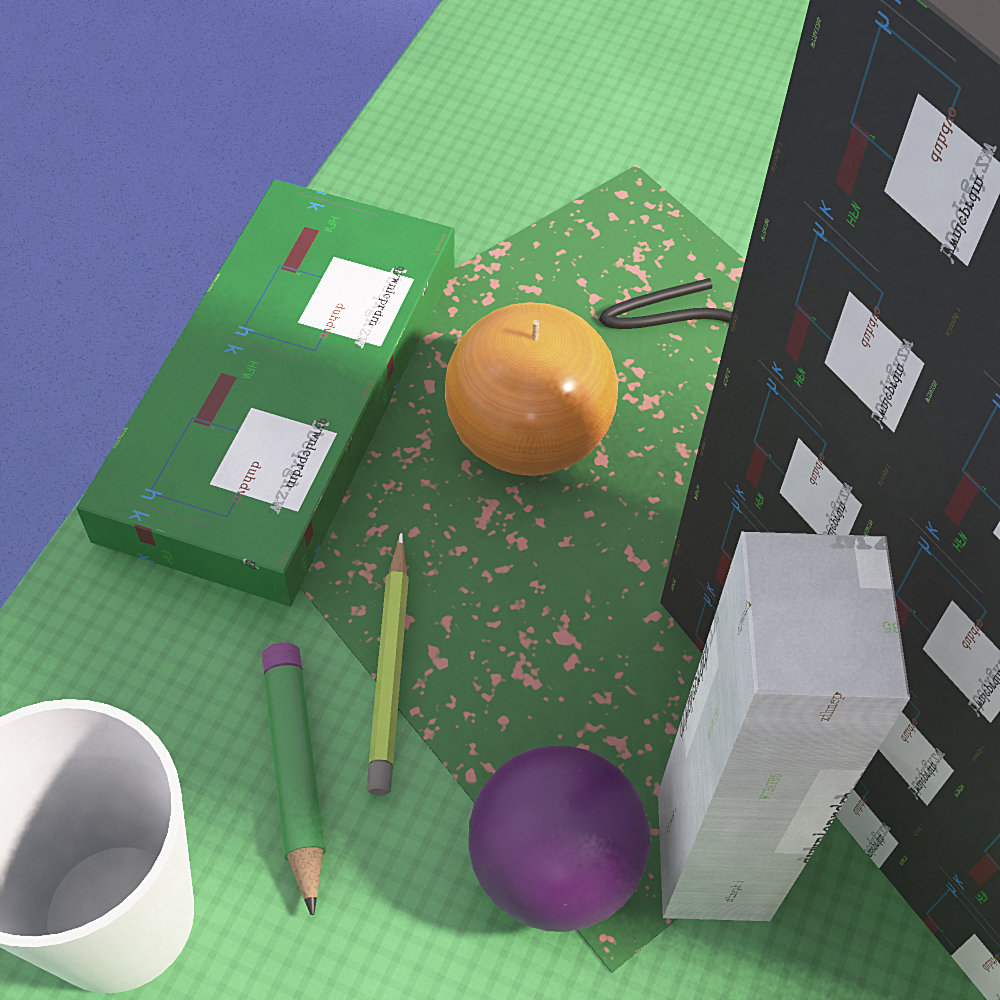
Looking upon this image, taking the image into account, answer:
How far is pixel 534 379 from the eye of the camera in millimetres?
571

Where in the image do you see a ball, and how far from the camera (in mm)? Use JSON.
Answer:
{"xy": [559, 838], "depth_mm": 471}

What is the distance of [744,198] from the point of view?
719 millimetres

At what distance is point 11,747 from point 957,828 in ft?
1.007

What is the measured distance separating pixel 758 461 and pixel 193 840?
252mm

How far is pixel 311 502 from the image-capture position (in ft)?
1.899

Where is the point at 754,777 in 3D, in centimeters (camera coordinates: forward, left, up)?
(40.5, -7.2, -7.9)

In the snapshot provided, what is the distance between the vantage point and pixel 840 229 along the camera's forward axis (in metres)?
0.370

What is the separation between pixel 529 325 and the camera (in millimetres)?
582

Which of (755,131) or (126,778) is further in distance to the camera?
(755,131)

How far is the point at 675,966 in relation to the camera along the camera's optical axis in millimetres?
512

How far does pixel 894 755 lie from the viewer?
48.0 centimetres

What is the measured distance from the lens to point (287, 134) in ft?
6.817

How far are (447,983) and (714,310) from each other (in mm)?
330

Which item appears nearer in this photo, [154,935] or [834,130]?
[834,130]

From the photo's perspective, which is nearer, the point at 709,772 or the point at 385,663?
the point at 709,772

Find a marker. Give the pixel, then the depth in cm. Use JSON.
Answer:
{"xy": [294, 767], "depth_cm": 53.3}

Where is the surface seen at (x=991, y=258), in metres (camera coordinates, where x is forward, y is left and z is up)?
(0.328, -0.113, 0.055)

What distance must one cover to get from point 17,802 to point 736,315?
11.15 inches
